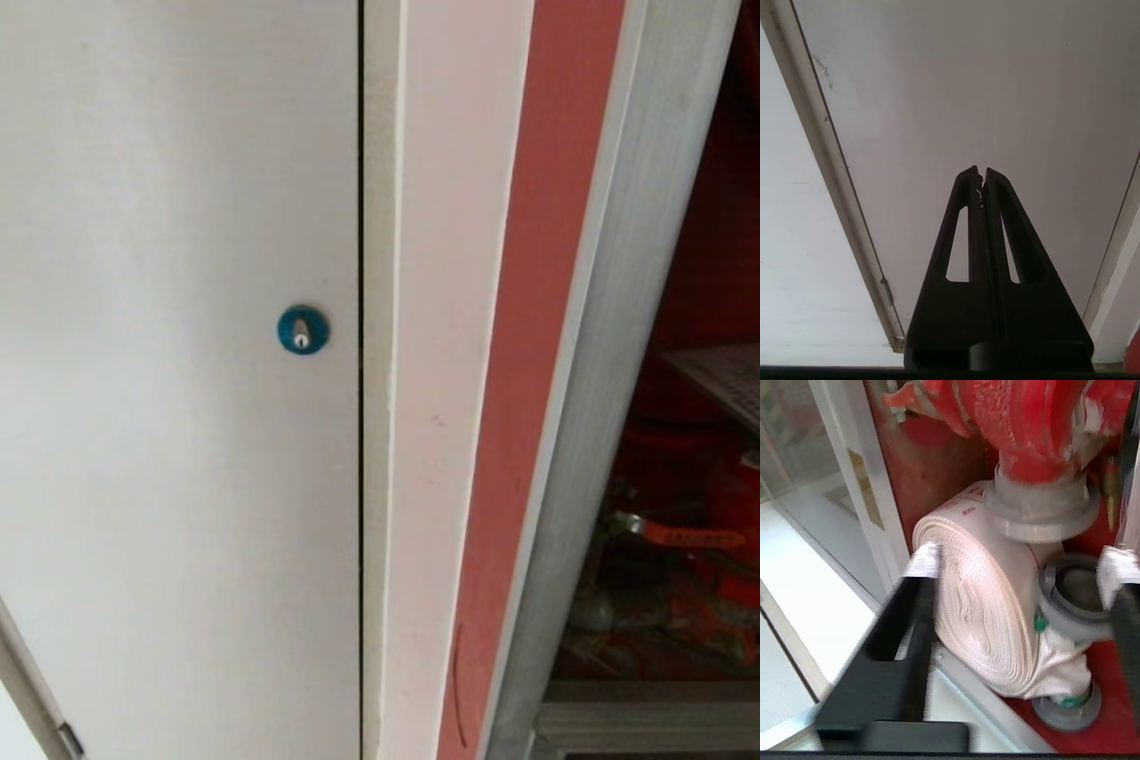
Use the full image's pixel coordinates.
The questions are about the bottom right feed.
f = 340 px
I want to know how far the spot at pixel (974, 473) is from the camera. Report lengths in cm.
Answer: ~44.6 centimetres
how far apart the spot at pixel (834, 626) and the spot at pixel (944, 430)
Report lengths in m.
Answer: ~0.493 metres
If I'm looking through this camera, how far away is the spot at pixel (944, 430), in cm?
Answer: ~39.1 centimetres
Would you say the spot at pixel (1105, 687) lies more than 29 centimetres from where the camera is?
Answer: yes
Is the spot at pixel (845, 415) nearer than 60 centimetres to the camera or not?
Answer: yes
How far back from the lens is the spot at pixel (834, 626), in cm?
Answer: ~73.3 centimetres
